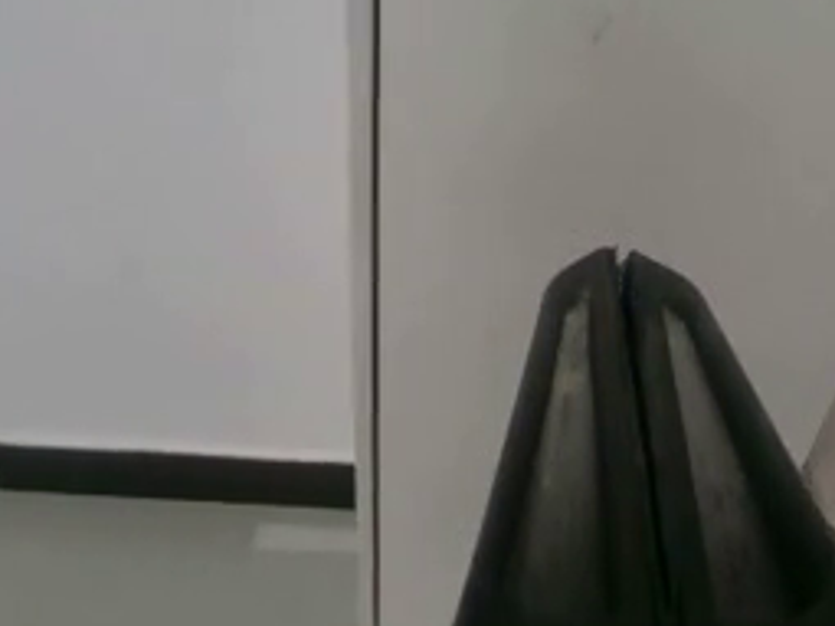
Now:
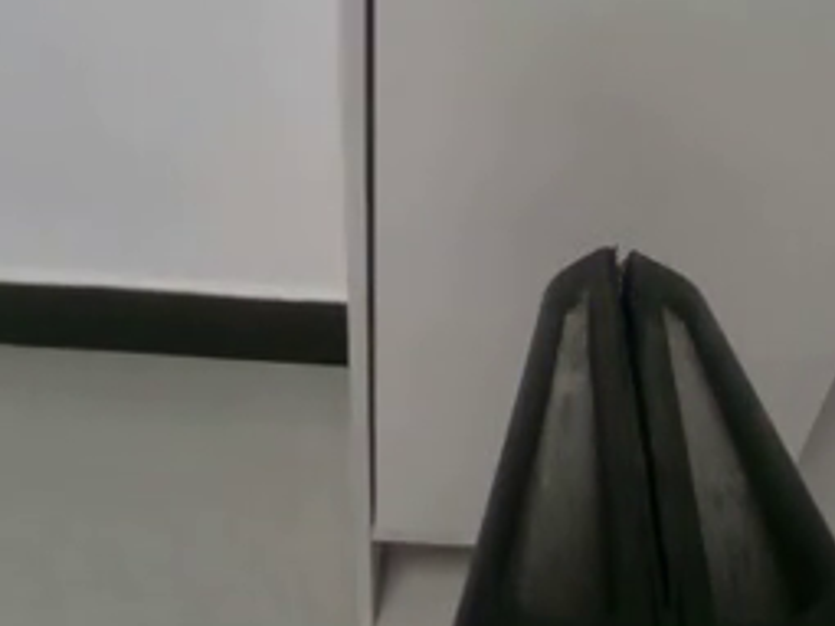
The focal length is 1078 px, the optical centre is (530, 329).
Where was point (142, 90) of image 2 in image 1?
[186, 313]
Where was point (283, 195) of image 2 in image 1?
[302, 386]
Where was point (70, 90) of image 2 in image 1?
[127, 312]
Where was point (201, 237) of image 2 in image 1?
[232, 415]
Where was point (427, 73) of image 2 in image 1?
[424, 448]
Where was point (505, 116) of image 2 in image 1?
[482, 467]
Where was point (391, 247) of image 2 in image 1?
[397, 538]
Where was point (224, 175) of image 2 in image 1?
[253, 372]
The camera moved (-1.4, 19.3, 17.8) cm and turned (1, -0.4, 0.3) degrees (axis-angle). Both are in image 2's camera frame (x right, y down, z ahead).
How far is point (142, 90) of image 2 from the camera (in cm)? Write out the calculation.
In image 1: (186, 313)
Lens distortion: small
Without the rotation = (186, 313) rotated by (-1, 0.4, -0.3) degrees = (194, 334)
Shift in y = 334 - 90 = 244 px
Pixels from centre = 334 - 329 = 5 px
Depth = (focal length * move down - pixels from centre * move ahead) / shift = (1078 * 19.3 - 5 * 17.8) / 244 = (20805.4 - 89) / 244 = 20716.4 / 244 = 84.9 cm
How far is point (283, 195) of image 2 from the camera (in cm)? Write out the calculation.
In image 1: (302, 386)
Lens distortion: small
Without the rotation = (302, 386) rotated by (-1, 0.4, -0.3) degrees = (310, 406)
Shift in y = 406 - 195 = 211 px
Pixels from centre = 406 - 329 = 77 px
Depth = (focal length * move down - pixels from centre * move ahead) / shift = (1078 * 19.3 - 77 * 17.8) / 211 = (20805.4 - 1370.6) / 211 = 19434.8 / 211 = 92.1 cm
